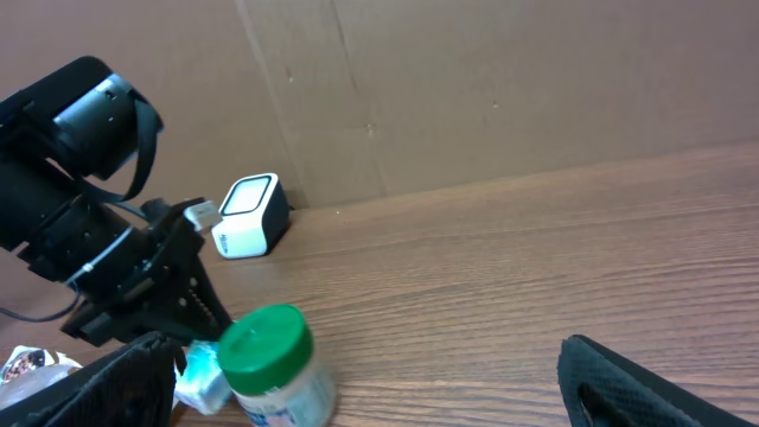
**Where's the green-lidded jar relative to you, gripper frame, all three ways? A rough figure will do.**
You'd move 6cm to the left, 12cm down and 10cm forward.

